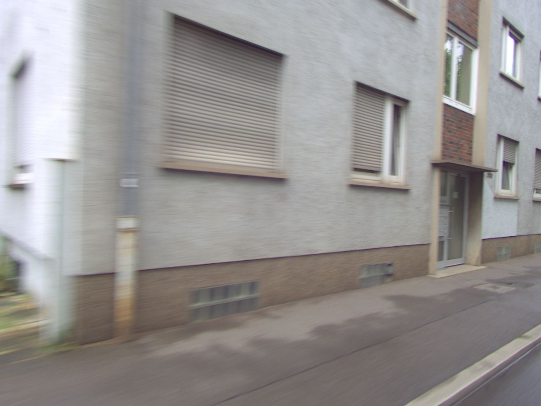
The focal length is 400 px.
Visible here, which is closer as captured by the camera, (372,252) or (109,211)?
(109,211)

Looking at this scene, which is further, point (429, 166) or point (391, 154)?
point (429, 166)

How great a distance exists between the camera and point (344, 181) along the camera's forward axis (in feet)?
20.4

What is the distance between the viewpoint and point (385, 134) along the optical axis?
7.09 meters

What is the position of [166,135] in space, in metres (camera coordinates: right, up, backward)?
(-1.13, 0.70, -4.27)

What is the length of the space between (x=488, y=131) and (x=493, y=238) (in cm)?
270

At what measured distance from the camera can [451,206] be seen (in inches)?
380

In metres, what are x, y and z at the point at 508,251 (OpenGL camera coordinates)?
(6.55, -1.28, -11.04)

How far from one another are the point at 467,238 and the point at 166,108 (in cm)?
829

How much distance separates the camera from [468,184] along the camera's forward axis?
9617mm

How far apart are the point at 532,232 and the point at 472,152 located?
15.4 feet

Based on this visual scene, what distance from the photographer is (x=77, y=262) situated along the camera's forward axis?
12.0ft

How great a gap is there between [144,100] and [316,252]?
3.17 meters

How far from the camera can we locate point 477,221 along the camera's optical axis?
9709mm

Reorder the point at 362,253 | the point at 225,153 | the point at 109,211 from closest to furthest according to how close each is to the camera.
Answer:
the point at 109,211
the point at 225,153
the point at 362,253

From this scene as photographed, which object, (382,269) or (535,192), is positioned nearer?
(382,269)

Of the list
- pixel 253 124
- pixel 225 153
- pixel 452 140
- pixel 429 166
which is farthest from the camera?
pixel 452 140

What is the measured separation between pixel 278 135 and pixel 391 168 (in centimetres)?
281

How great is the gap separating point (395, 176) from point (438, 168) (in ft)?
4.41

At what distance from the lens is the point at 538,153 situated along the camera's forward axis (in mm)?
12404

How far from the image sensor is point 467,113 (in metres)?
9.40

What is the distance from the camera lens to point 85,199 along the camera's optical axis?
12.1 feet

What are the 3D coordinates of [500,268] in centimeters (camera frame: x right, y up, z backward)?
(531, -145, -927)
